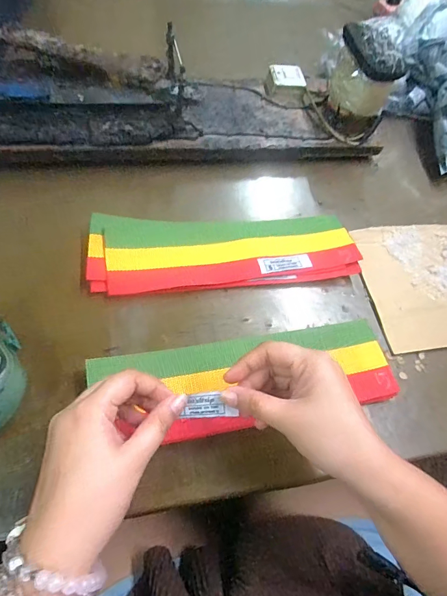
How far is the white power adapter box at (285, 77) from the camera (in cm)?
52.6
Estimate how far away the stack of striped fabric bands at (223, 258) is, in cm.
40.5
